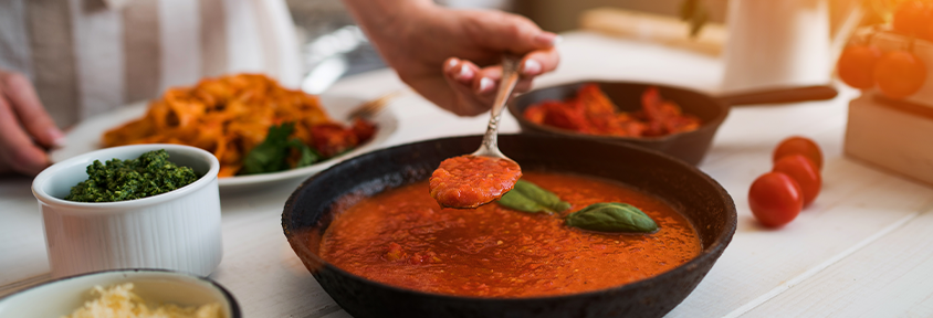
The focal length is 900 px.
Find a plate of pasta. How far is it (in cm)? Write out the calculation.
Pixel: (240, 127)
Edges: (74, 127), (392, 130)
Apparent span = sqrt((392 - 74)^2 + (130 - 127)^2) = 318 px
Actual span: about 25.1 cm
Distance = focal length * actual span / apparent span = 900 * 25.1 / 318 = 71.0 cm
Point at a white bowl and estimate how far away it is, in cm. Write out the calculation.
Pixel: (132, 221)
Edges: (43, 219), (218, 216)
Apparent span = sqrt((218 - 43)^2 + (219 - 216)^2) = 175 px
Actual span: about 9.5 cm
Distance = focal length * actual span / apparent span = 900 * 9.5 / 175 = 48.9 cm
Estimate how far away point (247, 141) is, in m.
0.680
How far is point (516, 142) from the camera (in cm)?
64.7
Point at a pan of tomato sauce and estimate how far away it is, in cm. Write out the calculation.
Pixel: (503, 242)
Edges: (321, 245), (699, 242)
Apparent span = sqrt((699 - 321)^2 + (245 - 242)^2) = 378 px
Actual span: about 22.2 cm
Distance = focal length * actual span / apparent span = 900 * 22.2 / 378 = 52.9 cm
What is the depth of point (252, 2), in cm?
100.9
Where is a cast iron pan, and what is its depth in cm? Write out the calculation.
Pixel: (679, 95)
Edges: (513, 115), (836, 93)
Apparent span = sqrt((836 - 513)^2 + (115 - 93)^2) = 324 px
Actual span: about 26.6 cm
Distance = focal length * actual span / apparent span = 900 * 26.6 / 324 = 73.9 cm
